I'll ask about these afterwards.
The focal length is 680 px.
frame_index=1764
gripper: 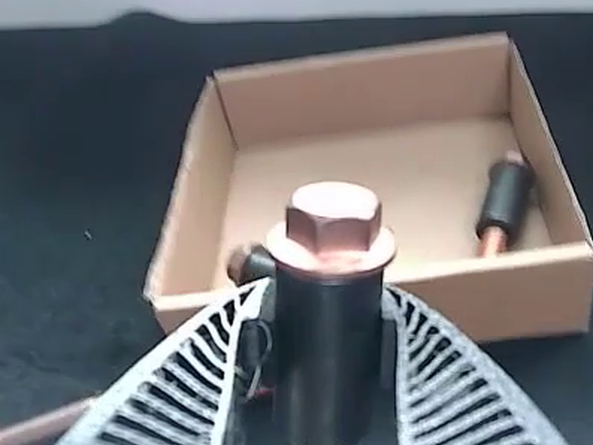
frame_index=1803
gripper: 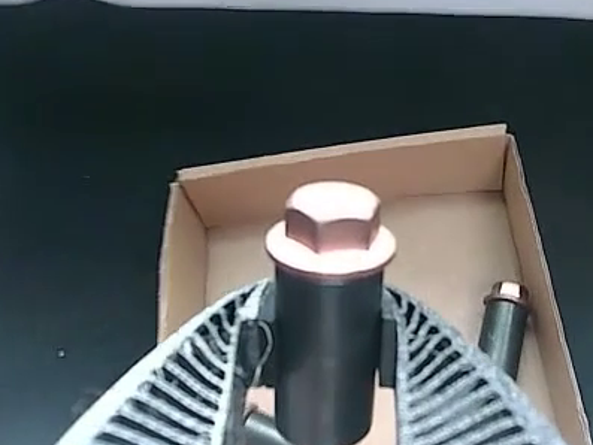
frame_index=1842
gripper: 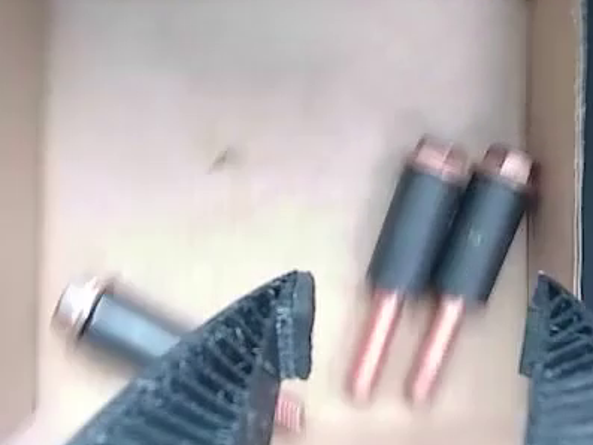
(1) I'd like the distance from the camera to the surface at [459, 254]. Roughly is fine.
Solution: About 20 centimeters
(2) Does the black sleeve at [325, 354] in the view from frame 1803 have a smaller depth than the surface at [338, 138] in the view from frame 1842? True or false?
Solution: True
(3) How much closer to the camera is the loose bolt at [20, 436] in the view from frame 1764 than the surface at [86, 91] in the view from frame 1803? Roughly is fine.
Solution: 18 centimeters
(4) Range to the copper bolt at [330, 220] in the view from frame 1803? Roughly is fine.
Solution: About 11 centimeters
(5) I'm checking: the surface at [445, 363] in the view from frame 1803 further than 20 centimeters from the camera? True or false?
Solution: False
